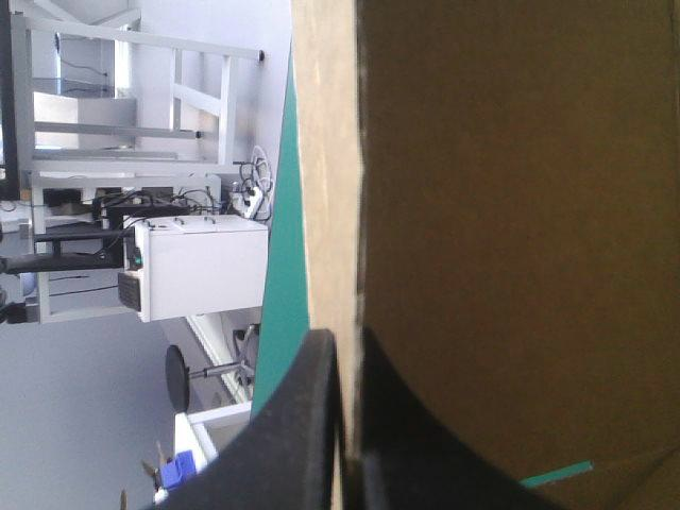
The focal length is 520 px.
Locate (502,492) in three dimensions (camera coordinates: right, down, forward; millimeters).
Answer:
(19, 30, 60)

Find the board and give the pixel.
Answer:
(510, 213)

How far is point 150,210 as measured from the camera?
358.8 centimetres

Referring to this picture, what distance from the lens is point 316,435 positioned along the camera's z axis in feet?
0.249

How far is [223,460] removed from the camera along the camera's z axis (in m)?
0.070

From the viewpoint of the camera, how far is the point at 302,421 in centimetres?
7.9

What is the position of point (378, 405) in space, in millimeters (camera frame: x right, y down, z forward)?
(7, 28, 84)

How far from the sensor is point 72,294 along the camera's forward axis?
377.5 cm

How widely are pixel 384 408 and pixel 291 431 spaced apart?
15 millimetres

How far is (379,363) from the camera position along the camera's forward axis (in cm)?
9.8

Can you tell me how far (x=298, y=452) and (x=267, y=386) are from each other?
0.558 m

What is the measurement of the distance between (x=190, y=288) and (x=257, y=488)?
339.0 cm

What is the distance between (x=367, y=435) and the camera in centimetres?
7.6

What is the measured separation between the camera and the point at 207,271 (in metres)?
3.312
